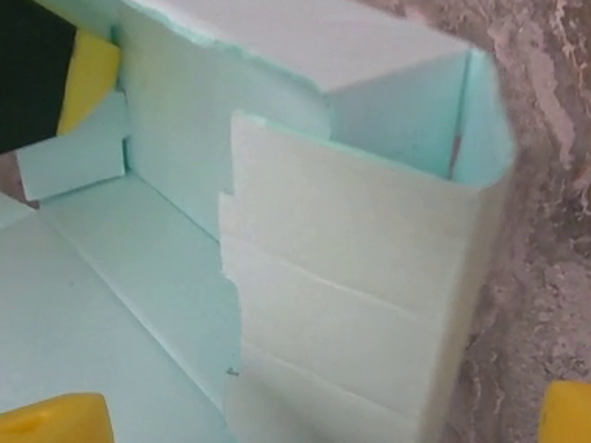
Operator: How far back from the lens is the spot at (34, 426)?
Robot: I'd say 8.2 centimeters.
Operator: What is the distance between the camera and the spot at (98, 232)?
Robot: Close to 24.6 centimeters.
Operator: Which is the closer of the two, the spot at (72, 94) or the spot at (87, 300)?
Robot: Looks like the spot at (72, 94).
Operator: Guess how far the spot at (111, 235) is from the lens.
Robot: Roughly 24.5 centimeters.
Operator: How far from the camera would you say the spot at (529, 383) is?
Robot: Roughly 21.4 centimeters from the viewpoint.
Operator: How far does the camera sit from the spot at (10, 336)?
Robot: I'd say 22.6 centimeters.
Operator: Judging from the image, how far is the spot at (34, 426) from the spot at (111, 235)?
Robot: I get 16.8 centimeters.
